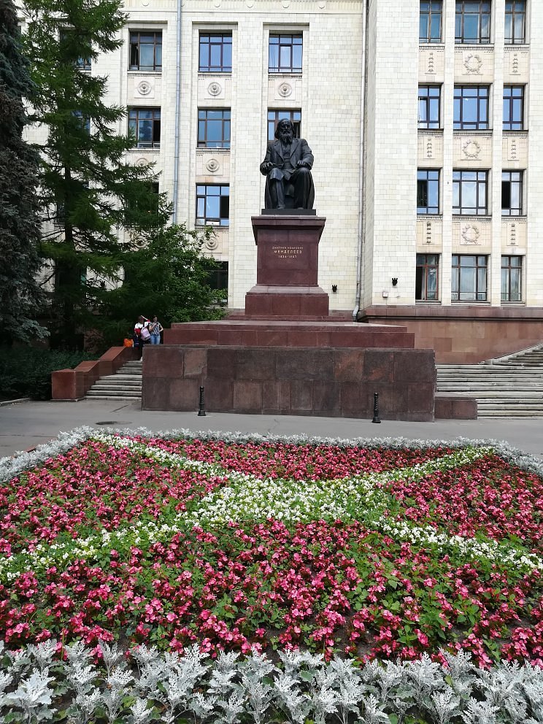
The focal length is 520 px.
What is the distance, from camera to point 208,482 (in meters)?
5.68

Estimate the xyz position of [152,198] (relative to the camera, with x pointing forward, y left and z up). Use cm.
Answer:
(2052, 470, 649)

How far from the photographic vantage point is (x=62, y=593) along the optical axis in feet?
10.2

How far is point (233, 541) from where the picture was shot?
392 cm

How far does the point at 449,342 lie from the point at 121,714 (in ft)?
79.4

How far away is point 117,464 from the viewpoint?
629cm

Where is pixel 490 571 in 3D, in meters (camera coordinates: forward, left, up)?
(3.47, -1.47, -1.40)

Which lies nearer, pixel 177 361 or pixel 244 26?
pixel 177 361

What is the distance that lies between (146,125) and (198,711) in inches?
1191

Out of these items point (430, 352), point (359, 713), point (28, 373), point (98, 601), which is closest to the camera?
point (359, 713)

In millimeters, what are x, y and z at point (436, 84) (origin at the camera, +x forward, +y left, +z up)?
(25250, -8062, 13544)

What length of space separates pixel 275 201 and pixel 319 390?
622cm

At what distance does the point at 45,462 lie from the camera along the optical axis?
6254mm

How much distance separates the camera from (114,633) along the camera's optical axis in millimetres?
2752

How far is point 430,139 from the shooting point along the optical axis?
82.5 ft

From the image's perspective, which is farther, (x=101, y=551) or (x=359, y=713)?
(x=101, y=551)

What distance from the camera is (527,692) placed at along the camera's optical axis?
7.11ft

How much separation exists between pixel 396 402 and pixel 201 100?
22.9 m

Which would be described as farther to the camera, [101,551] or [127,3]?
[127,3]

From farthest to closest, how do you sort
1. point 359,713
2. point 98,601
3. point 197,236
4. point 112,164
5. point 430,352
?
point 197,236 → point 112,164 → point 430,352 → point 98,601 → point 359,713

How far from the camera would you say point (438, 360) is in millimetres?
24516

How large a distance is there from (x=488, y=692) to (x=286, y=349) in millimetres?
9544

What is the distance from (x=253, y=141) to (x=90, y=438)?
920 inches
